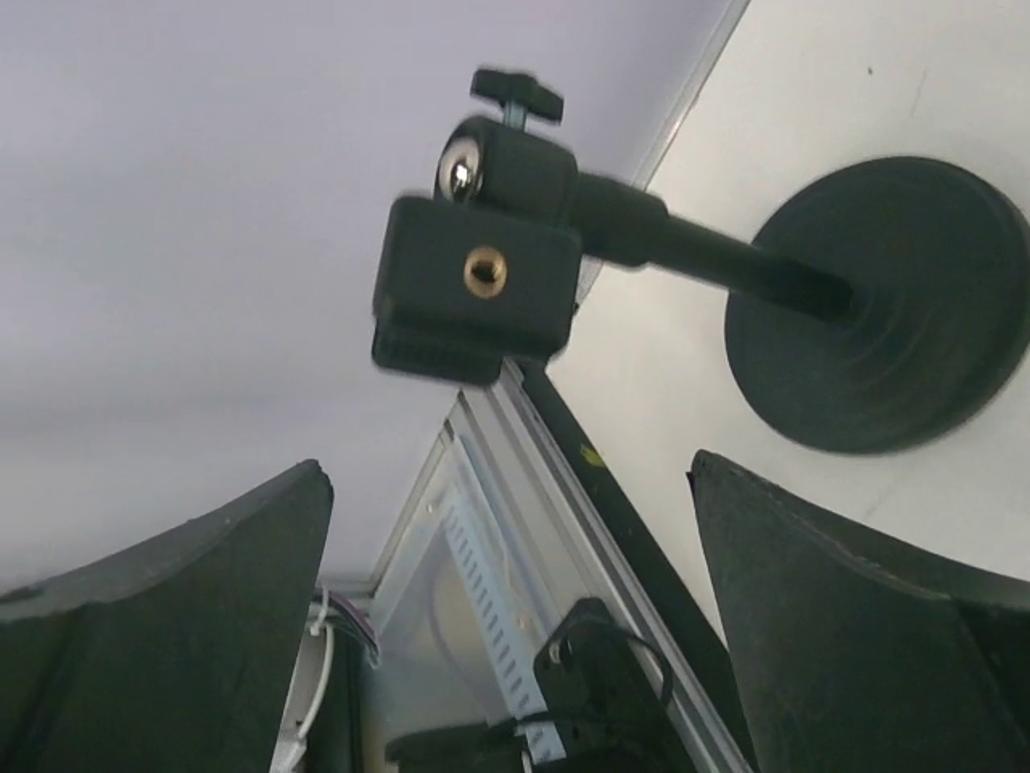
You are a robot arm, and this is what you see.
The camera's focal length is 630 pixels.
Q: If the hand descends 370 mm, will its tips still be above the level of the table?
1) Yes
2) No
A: 2)
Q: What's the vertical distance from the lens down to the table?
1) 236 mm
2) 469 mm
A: 1)
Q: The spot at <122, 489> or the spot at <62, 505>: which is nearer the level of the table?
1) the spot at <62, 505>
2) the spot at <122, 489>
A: 2)
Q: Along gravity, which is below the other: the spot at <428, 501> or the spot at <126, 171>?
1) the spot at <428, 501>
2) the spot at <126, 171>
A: 1)
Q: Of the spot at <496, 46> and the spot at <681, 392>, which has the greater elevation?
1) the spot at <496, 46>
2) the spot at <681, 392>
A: 1)
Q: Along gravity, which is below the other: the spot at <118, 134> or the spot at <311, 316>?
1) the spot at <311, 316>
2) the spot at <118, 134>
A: 1)
